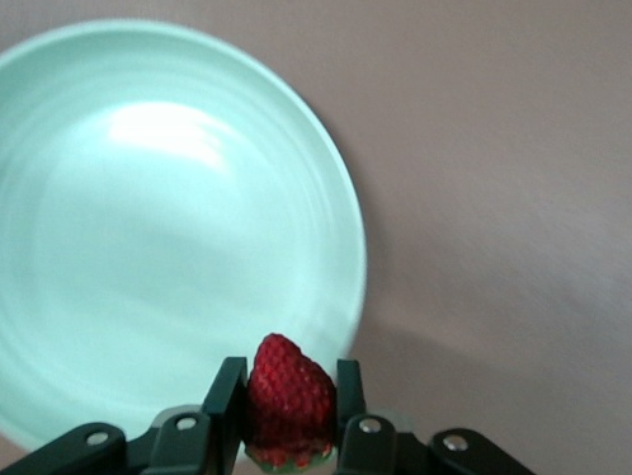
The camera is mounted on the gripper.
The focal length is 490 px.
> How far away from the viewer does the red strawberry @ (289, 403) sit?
about 13.6 cm
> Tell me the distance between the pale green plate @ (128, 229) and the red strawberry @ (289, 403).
about 13.3 cm
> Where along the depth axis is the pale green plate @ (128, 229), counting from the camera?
about 23.0 cm
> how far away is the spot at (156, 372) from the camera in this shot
about 23.9 cm
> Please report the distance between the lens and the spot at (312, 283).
about 22.6 cm
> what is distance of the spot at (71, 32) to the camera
about 19.8 cm
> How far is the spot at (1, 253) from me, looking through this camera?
about 22.8 cm
